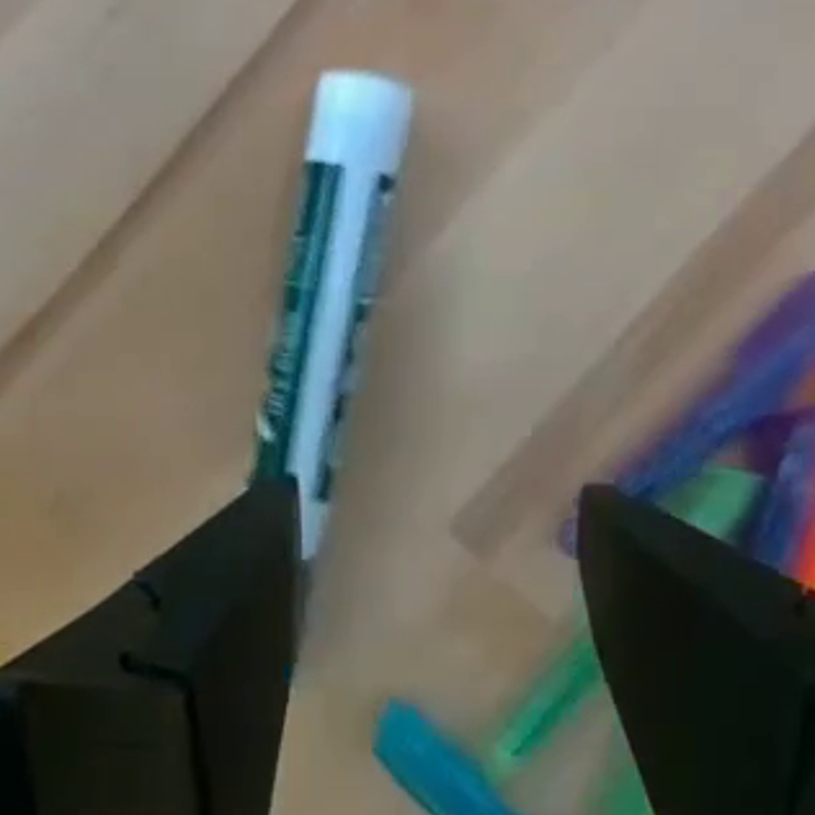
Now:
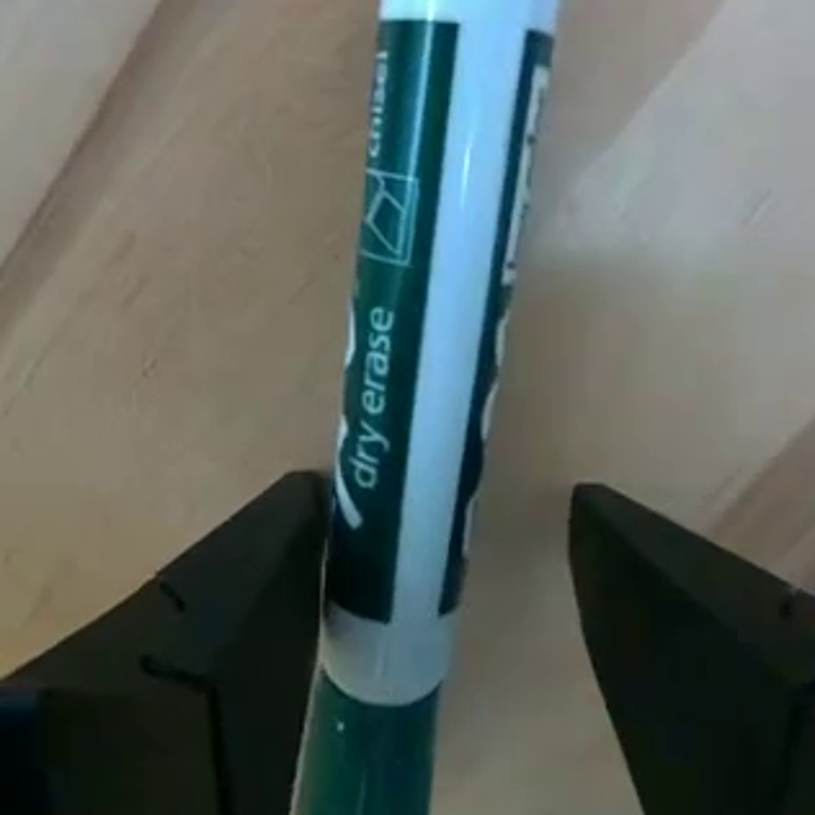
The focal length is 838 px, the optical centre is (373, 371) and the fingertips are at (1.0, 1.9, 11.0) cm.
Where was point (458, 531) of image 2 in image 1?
[327, 448]
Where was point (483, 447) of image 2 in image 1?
[344, 398]
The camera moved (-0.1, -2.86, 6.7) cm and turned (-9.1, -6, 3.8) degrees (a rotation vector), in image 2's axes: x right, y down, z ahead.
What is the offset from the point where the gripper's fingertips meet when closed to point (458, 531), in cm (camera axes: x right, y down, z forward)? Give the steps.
Match in image 1: (327, 448)
Lens distortion: small
Corrected for the turn = (327, 448) rotated by (9.1, 6, -3.8) degrees = (416, 315)
Disparity in y = 315 - 531 = -216 px
Pixels from centre = 315 - 371 = -56 px
Depth = (focal length × move down - pixels from centre × move ahead) / disparity = (838 × (-2.86) - (-56) × 6.7) / (-216) = (-2396.68 - (-375.2)) / (-216) = -2021.48 / (-216) = 9.4 cm
Right of the camera = (x - centre x) × depth / focal length = (458 - 373) × 9.4 / 838 = 1.0 cm
Down from the camera = (y - centre y) × depth / focal length = (531 - 371) × 9.4 / 838 = 1.8 cm
Offset = (right, down, depth) - fingertips = (1.0, 1.8, 9.4) - (1.0, 1.9, 11.0) = (0.0, -0.1, -1.6) cm
If I closed now, would that point be between the fingertips? yes
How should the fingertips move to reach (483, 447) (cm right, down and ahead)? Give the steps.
Match in image 1: (344, 398)
Lens distortion: small
Corrected for the turn = (344, 398) rotated by (9.1, 6, -3.8) degrees = (430, 263)
Disparity in y = 263 - 447 = -184 px
Pixels from centre = 263 - 371 = -108 px
Depth = (focal length × move down - pixels from centre × move ahead) / disparity = (838 × (-2.86) - (-108) × 6.7) / (-184) = (-2396.68 - (-723.6)) / (-184) = -1673.08 / (-184) = 9.1 cm
Right of the camera = (x - centre x) × depth / focal length = (483 - 373) × 9.1 / 838 = 1.2 cm
Down from the camera = (y - centre y) × depth / focal length = (447 - 371) × 9.1 / 838 = 0.8 cm
Offset = (right, down, depth) - fingertips = (1.2, 0.8, 9.1) - (1.0, 1.9, 11.0) = (0.2, -1.1, -1.9) cm
If I closed now, would that point be between the fingertips? maybe
